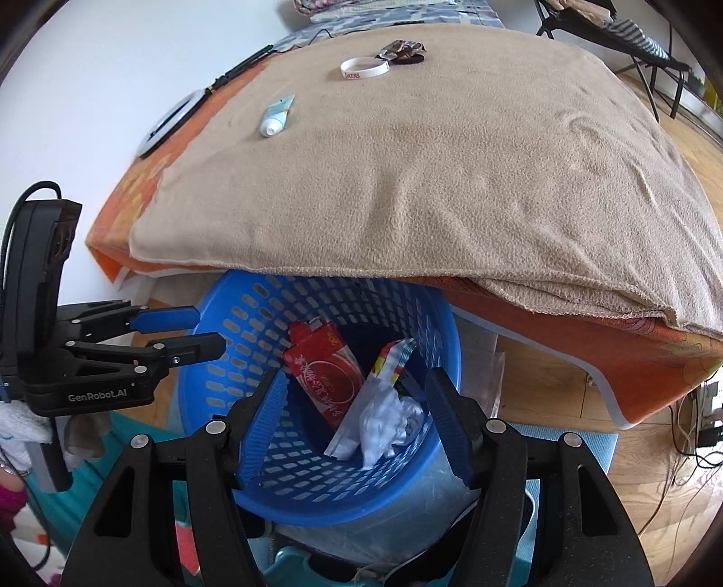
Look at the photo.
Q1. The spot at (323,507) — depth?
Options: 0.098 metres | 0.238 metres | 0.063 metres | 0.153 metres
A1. 0.153 metres

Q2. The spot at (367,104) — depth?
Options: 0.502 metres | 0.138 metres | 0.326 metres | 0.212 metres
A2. 0.212 metres

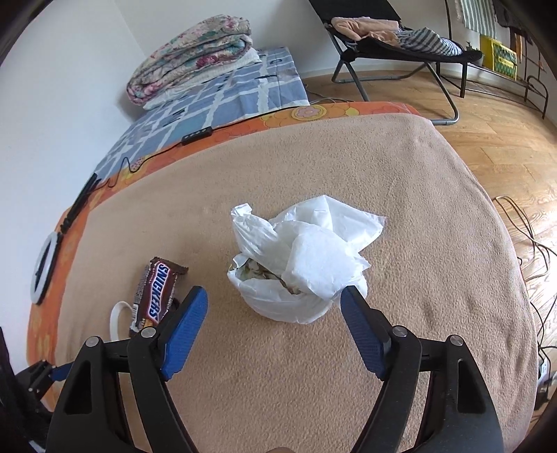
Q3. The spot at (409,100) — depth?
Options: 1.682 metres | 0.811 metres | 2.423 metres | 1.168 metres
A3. 0.811 metres

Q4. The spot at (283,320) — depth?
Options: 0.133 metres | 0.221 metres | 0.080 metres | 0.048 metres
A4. 0.133 metres

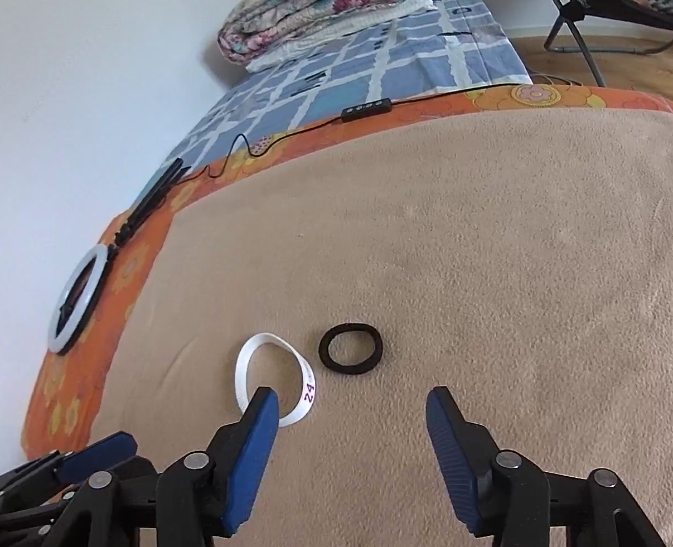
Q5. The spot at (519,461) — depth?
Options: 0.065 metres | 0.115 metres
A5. 0.065 metres

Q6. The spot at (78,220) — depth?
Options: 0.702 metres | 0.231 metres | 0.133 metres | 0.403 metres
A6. 0.702 metres

